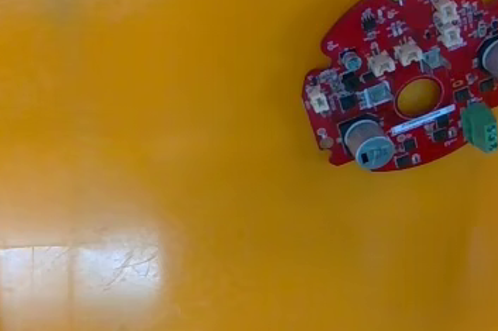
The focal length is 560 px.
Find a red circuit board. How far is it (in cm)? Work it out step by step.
Pixel: (349, 88)
Opposite edges: (312, 71), (484, 71)
Size in pixels = 484 - 312 = 172 px
Actual size ≈ 7.0 cm
Depth = focal length · actual size / size in pixels = 560 · 7.0 / 172 = 22.8 cm
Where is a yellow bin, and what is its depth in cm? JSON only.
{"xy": [82, 6], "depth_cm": 22.1}
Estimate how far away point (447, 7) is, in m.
0.208
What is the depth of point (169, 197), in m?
0.259
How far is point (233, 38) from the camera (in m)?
0.227
